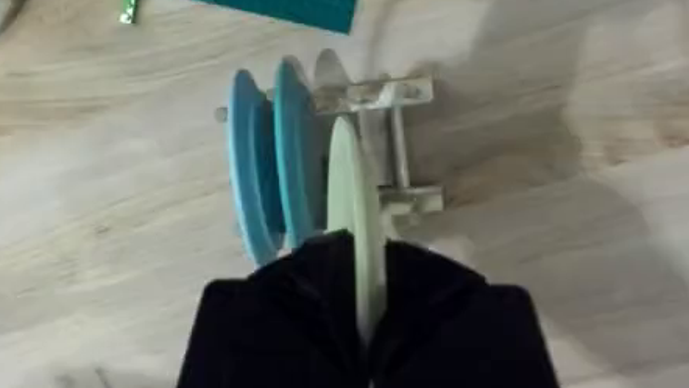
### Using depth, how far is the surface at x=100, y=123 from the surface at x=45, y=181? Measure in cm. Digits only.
6.5

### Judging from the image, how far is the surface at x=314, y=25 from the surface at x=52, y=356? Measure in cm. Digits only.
32.7

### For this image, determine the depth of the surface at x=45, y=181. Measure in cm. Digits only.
42.8

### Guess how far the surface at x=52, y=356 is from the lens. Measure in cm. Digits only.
45.2

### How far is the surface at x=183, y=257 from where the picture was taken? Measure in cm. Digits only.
41.6

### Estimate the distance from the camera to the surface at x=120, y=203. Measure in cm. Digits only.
41.9

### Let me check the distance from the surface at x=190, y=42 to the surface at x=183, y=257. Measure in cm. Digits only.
15.1

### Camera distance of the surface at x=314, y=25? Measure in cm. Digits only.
36.8

